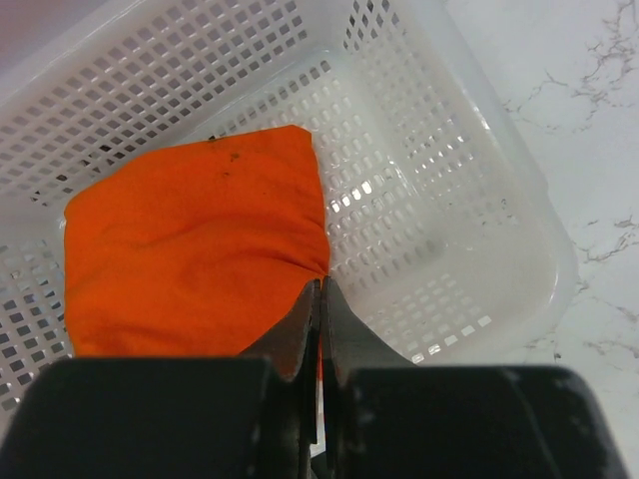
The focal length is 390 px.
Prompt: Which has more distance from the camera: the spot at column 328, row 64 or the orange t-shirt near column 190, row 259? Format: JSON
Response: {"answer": "spot at column 328, row 64"}

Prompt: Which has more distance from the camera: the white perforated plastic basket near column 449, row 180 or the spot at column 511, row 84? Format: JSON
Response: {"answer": "spot at column 511, row 84"}

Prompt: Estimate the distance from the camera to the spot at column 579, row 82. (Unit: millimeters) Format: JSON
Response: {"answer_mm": 278}

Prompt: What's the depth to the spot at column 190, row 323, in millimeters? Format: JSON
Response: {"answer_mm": 262}

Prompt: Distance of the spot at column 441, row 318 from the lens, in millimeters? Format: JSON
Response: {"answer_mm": 250}

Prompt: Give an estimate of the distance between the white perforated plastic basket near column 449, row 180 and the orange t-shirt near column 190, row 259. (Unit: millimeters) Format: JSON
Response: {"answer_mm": 173}

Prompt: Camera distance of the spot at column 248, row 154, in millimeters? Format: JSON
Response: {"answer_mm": 266}

